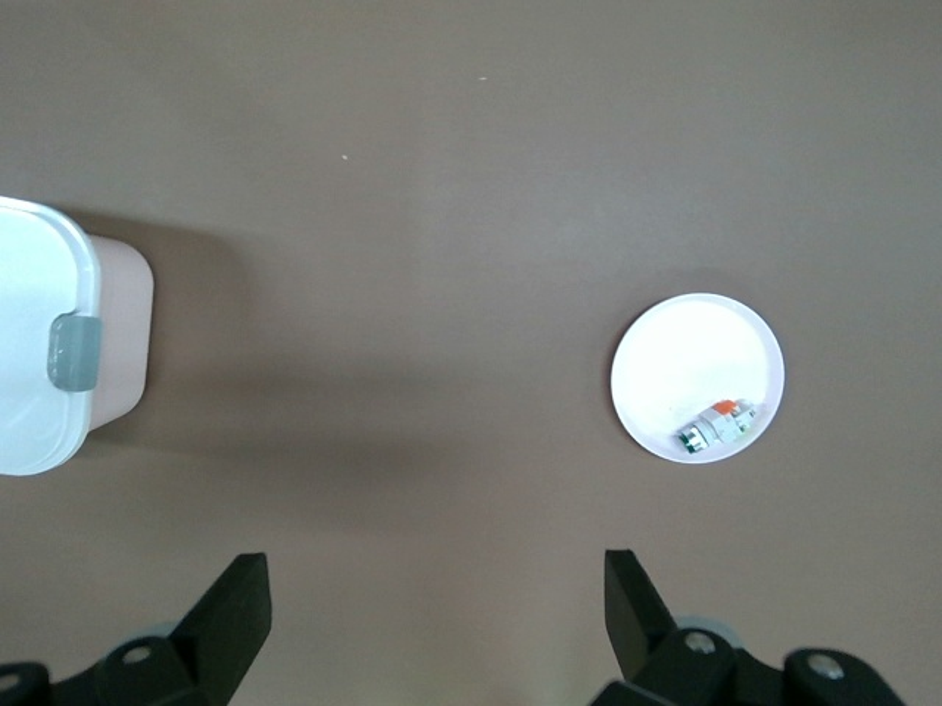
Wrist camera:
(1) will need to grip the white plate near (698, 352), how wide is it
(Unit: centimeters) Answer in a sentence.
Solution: The width across the white plate near (698, 352) works out to 19 centimetres.
